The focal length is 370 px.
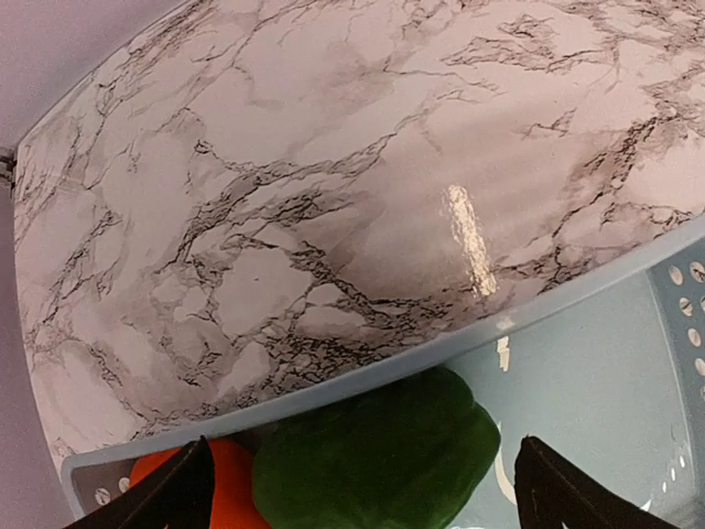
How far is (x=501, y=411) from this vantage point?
0.152m

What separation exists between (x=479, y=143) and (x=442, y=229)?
4.7 cm

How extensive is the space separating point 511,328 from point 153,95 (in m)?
0.271

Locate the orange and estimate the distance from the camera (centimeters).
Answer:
[226, 485], 12.1 centimeters

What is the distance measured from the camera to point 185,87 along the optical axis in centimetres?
21.1

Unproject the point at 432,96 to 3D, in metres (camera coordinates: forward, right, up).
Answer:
(0.173, 0.037, 0.089)

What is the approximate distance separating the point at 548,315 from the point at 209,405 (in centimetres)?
18.1

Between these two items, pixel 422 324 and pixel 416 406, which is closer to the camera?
pixel 416 406

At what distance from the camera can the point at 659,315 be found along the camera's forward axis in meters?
0.137

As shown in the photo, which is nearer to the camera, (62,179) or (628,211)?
(628,211)

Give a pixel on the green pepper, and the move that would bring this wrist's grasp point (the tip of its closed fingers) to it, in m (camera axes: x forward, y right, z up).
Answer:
(380, 452), offset (0.013, 0.006, -0.003)

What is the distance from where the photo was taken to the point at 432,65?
17.4 centimetres

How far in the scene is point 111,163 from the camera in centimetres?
22.2

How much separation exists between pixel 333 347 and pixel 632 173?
175 millimetres

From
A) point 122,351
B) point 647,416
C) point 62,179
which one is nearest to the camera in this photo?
point 647,416

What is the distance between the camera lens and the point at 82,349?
218 millimetres

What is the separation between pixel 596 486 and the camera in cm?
6.0

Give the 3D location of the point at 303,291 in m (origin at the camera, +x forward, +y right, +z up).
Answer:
(0.181, -0.027, -0.010)

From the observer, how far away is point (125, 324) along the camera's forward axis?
20.8 centimetres
